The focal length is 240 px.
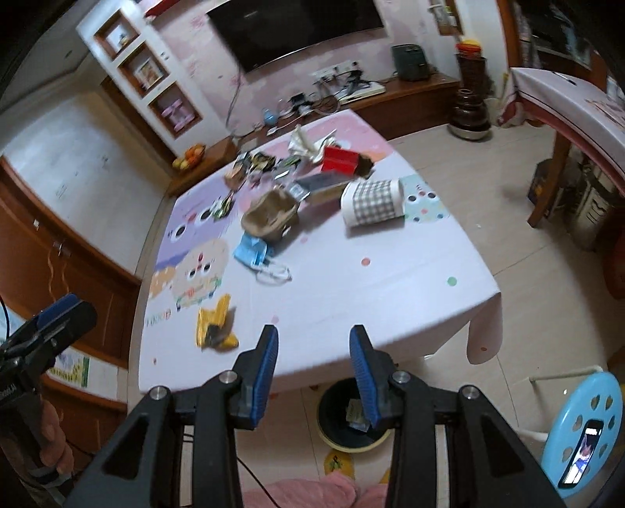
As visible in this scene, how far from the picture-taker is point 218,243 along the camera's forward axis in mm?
467

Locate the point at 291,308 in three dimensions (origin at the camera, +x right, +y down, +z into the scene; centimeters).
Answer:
(-3.0, 5.3, 32.0)

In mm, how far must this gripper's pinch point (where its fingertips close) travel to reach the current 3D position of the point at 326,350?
155

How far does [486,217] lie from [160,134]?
7.061ft

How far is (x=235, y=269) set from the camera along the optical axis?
405 mm

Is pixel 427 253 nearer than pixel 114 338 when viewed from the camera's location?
Yes

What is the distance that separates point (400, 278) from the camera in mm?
281

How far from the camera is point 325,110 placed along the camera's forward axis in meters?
1.304

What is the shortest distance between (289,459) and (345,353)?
0.825 meters

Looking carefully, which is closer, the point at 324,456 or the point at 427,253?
the point at 427,253

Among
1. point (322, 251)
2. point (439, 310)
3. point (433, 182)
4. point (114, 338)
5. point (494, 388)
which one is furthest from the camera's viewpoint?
point (114, 338)

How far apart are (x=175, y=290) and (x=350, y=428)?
683mm

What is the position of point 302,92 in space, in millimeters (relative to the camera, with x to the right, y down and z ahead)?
(-76, -1222, 1330)

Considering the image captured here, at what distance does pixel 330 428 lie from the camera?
0.604 meters

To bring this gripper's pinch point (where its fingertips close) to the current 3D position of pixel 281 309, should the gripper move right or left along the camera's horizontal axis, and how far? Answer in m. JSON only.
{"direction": "left", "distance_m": 0.046}

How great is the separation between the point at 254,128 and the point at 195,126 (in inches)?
17.95

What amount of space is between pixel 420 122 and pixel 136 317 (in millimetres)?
2734

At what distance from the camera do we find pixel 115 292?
1.649 meters

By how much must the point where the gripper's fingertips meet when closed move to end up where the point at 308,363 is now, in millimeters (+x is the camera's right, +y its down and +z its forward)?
(-8, 77, 143)

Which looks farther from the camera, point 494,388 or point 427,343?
point 494,388

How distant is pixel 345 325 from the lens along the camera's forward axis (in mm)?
278

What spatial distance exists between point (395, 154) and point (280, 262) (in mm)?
298

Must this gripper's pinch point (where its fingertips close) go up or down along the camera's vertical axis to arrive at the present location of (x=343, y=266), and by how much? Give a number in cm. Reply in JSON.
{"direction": "up", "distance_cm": 4.0}

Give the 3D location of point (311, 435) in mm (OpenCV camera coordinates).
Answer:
(-9, 642, 764)

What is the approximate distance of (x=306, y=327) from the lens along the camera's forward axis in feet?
0.975

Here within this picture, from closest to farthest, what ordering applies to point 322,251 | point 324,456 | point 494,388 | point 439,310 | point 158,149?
point 439,310, point 322,251, point 494,388, point 324,456, point 158,149

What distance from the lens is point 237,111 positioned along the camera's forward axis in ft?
4.702
